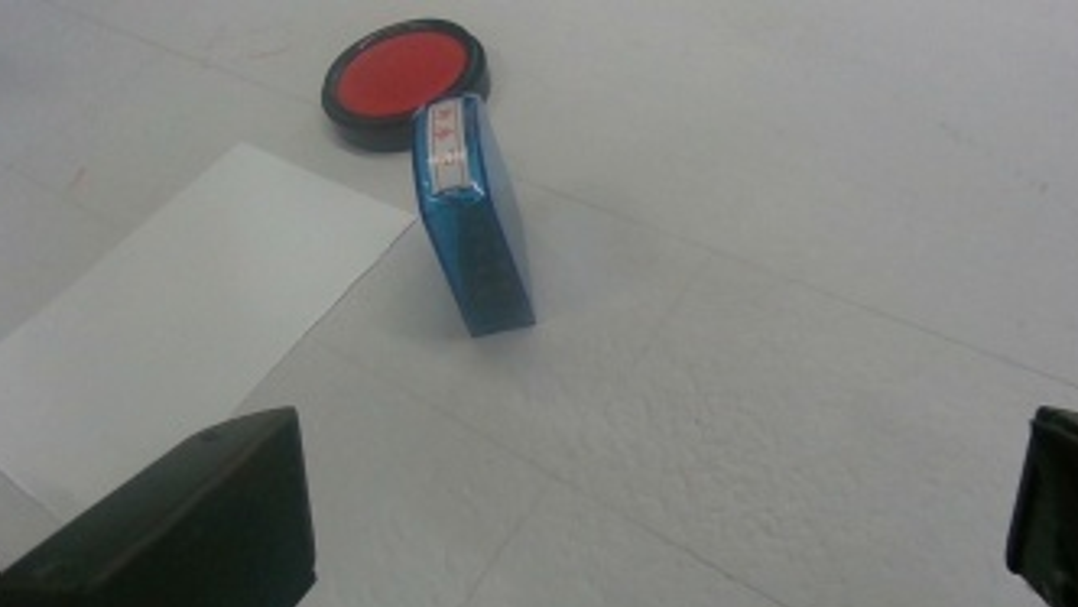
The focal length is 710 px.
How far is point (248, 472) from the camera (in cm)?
7.8
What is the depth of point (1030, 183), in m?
0.227
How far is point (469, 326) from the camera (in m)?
0.222
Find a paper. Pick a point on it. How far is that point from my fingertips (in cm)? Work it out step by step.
Where the fingertips would meet: at (648, 429), depth: about 11.2 cm
Paper: at (137, 361), depth: about 24.3 cm
Forward = object depth - fingertip depth = 24.3 - 11.2 = 13.1 cm
Right of the fingertips: about -16.6 cm
Down from the fingertips: about -1.6 cm
Distance = sqrt(forward^2 + right^2 + down^2) = sqrt(13.1^2 + (-16.6)^2 + (-1.6)^2) = 21.2 cm
